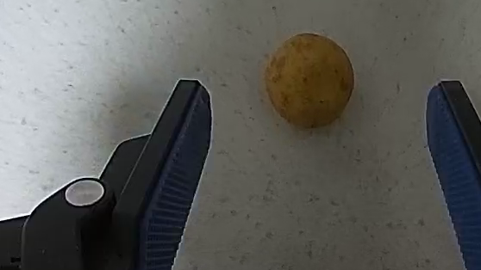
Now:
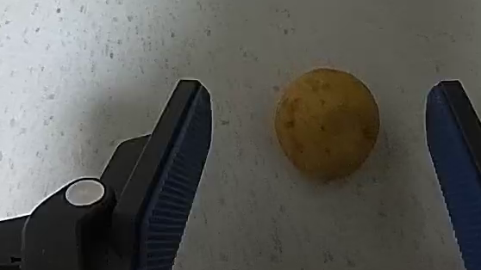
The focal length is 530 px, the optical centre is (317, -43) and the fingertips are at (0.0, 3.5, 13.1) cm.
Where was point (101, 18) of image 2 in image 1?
[113, 0]
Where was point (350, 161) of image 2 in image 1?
[329, 109]
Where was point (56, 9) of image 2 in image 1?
out of view
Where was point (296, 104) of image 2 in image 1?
[283, 61]
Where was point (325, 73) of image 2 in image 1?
[307, 36]
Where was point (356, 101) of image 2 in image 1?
[334, 58]
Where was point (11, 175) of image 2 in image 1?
[27, 151]
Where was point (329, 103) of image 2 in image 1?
[311, 59]
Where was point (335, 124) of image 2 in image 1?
[316, 76]
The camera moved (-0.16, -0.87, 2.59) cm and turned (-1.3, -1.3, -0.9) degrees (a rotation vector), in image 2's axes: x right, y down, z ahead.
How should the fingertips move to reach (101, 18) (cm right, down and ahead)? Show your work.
In image 1: (113, 0)
Lens distortion: noticeable, but triangulation still works here
Corrected for the turn = (113, 0) rotated by (1.3, 1.3, 0.9) degrees = (126, -15)
Shift in y = -15 - 18 = -33 px
Pixels from centre = -15 - (-43) = 28 px
Depth = (focal length × move down - pixels from centre × move ahead) / shift = (530 × (-0.87) - 28 × 2.59) / (-33) = (-461.1 - 72.52) / (-33) = -533.62 / (-33) = 16.2 cm
Right of the camera ≈ -7.1 cm
Down from the camera ≈ 2.0 cm
Offset = (right, down, depth) - fingertips = (-7.1, 2.0, 16.2) - (0.0, 3.5, 13.1) = (-7.1, -1.5, 3.1) cm
Would closing now pinch that exact spot? no
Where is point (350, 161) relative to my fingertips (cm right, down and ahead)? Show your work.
In image 1: (329, 109)
Lens distortion: too large to triangulate
Depth by eye ≈ 12.1 cm
Right of the camera ≈ 0.8 cm
Down from the camera ≈ 4.9 cm
Offset = (right, down, depth) - fingertips = (0.8, 4.9, 12.1) - (0.0, 3.5, 13.1) = (0.8, 1.4, -1.0) cm
Would closing now pinch that exact spot? maybe
